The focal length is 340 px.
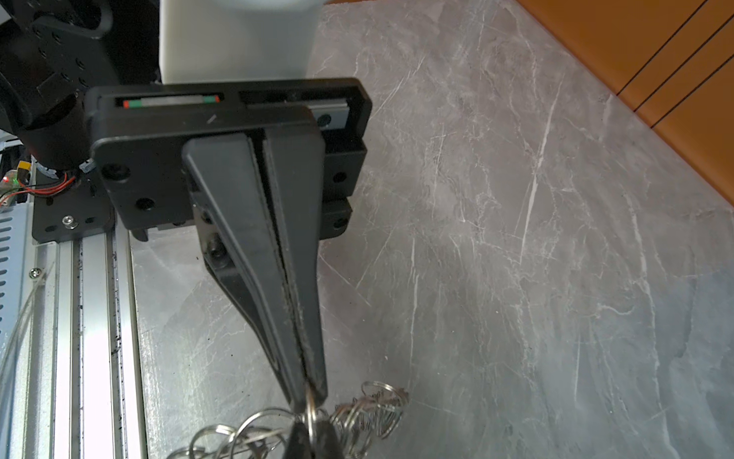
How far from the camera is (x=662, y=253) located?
1.441 ft

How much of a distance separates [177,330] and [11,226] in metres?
0.199

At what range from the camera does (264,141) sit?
0.109 meters

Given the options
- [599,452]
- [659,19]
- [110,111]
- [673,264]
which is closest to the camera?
[110,111]

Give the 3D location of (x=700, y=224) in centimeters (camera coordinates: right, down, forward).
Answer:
(39.5, -0.4, 47.9)

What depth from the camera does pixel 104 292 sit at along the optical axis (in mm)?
268

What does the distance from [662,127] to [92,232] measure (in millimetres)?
777

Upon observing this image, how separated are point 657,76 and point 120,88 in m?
0.718

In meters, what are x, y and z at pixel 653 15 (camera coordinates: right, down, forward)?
(0.405, -0.287, 0.577)

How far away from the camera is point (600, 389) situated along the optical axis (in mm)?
332

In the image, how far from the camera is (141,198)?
0.110m

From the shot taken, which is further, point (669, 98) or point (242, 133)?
point (669, 98)

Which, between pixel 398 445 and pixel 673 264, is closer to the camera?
pixel 398 445

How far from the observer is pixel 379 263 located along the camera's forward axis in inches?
13.63

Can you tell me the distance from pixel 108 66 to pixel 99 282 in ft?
0.668

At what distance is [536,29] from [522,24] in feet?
0.085

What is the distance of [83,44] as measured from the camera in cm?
15.0

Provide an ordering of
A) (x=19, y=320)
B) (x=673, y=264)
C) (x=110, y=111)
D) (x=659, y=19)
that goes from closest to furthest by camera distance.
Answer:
1. (x=110, y=111)
2. (x=19, y=320)
3. (x=673, y=264)
4. (x=659, y=19)

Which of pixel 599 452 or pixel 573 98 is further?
pixel 573 98

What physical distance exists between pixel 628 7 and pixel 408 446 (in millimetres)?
681

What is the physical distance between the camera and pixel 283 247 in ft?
0.333

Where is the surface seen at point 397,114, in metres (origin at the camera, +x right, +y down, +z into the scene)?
(0.036, -0.144, 0.472)

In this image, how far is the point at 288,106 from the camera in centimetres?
12.0
